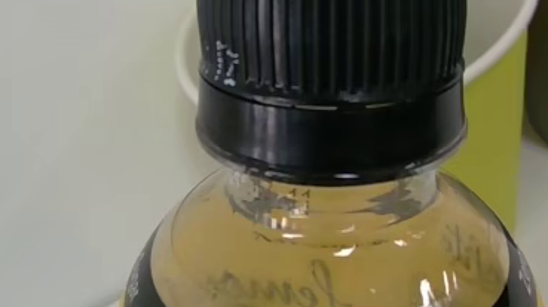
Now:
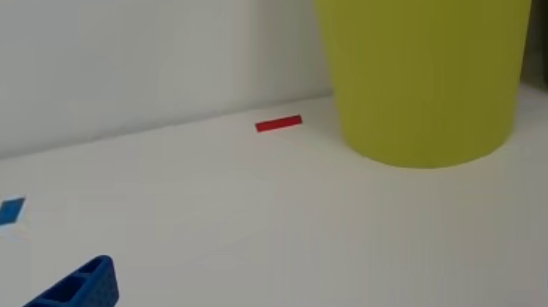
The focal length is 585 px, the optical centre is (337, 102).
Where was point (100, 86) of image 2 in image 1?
[30, 287]
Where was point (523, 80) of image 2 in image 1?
hidden
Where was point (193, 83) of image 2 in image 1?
[138, 243]
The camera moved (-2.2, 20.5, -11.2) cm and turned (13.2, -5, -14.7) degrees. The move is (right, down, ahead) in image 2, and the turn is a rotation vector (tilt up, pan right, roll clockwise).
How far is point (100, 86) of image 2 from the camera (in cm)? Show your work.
Match in image 1: (30, 287)
Lens distortion: small
With the camera's turn undone = (30, 287) rotated by (-13.2, 5, 14.7) degrees = (14, 350)
Shift in y = 350 - 86 = 264 px
Pixels from centre = 350 - 102 = 248 px
Depth = (focal length * move down - pixels from centre * move ahead) / shift = (585 * 20.5 - 248 * (-11.2)) / 264 = (11992.5 - (-2777.6)) / 264 = 14770.1 / 264 = 55.9 cm
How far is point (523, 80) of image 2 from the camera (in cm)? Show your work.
Match in image 1: hidden, so can't triangulate
Estimated depth: about 60.7 cm
